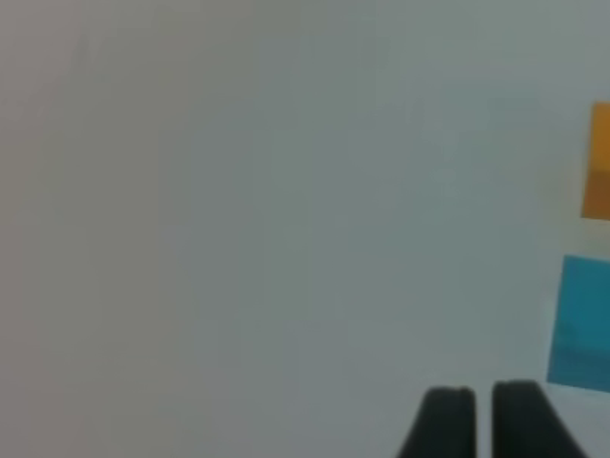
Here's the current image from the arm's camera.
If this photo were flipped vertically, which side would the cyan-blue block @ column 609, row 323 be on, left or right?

right

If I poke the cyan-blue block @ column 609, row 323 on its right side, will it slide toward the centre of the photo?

yes

